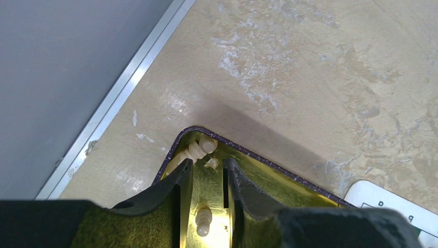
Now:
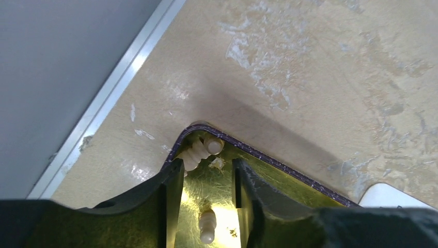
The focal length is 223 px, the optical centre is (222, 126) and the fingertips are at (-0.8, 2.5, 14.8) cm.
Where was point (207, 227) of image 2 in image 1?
[203, 221]
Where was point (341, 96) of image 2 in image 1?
[322, 101]
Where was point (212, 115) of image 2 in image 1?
[206, 120]
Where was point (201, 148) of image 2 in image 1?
[197, 148]
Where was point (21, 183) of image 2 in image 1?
[30, 185]
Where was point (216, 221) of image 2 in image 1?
[211, 216]
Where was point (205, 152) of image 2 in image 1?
[201, 152]
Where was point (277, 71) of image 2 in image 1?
[264, 79]
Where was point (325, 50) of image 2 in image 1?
[306, 61]
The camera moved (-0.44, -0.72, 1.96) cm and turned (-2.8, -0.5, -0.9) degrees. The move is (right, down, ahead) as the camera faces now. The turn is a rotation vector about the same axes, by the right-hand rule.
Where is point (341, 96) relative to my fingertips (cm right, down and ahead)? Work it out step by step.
Match in image 1: (322, 101)
Lens distortion: small
Corrected for the turn = (322, 101) rotated by (2.8, 0.5, 0.9) degrees = (325, 91)
Shift in x = 325 − 341 = -16 px
Pixels from centre = 325 − 222 = 103 px
Depth = (focal length × move right − pixels from centre × move ahead) / shift = (223 × (-0.44) − 103 × 1.96) / (-16) = (-98.12 − 201.88) / (-16) = -300 / (-16) = 18.8 cm
Right of the camera = (x − centre x) × depth / focal length = (341 − 222) × 18.8 / 223 = 10.0 cm
Down from the camera = (y − centre y) × depth / focal length = (96 − 126) × 18.8 / 223 = -2.5 cm
Offset = (right, down, depth) − fingertips = (10.0, -2.5, 18.8) − (-0.8, 2.5, 14.8) = (10.8, -5.0, 4.0) cm
Would closing now pinch that exact spot? no
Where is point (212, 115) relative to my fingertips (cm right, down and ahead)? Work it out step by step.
Match in image 1: (206, 120)
Lens distortion: small
Corrected for the turn = (206, 120) rotated by (2.8, 0.5, 0.9) degrees = (208, 109)
Shift in y = 109 − 115 = -6 px, too small to triangulate
Estimated depth ≈ 18.9 cm
Right of the camera = (x − centre x) × depth / focal length = (212 − 222) × 18.9 / 223 = -0.8 cm
Down from the camera = (y − centre y) × depth / focal length = (115 − 126) × 18.9 / 223 = -0.9 cm
Offset = (right, down, depth) − fingertips = (-0.8, -0.9, 18.9) − (-0.8, 2.5, 14.8) = (0.0, -3.4, 4.1) cm
Would closing now pinch that exact spot? no
